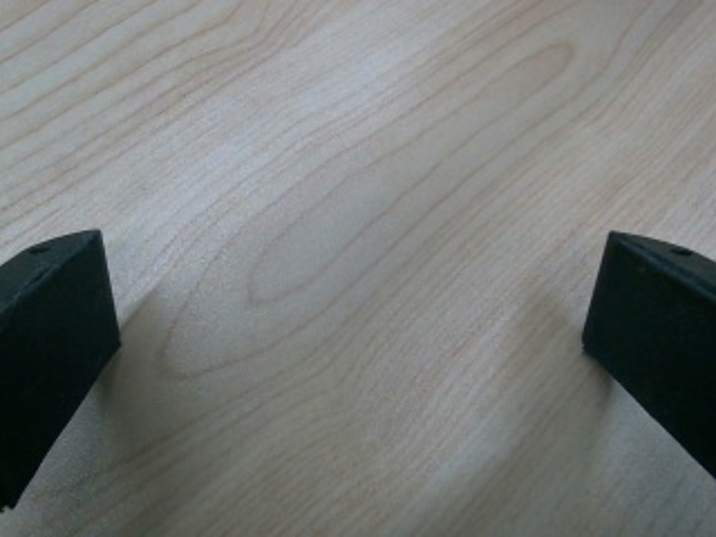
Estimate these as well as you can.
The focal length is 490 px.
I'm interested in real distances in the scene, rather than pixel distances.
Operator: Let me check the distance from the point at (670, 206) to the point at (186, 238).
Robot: roughly 10.9 cm
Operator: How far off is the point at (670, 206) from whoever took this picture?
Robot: roughly 11.6 cm
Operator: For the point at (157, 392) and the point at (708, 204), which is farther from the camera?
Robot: the point at (708, 204)
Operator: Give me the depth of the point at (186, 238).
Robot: roughly 10.3 cm
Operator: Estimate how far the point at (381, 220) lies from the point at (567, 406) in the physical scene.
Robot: roughly 5.3 cm
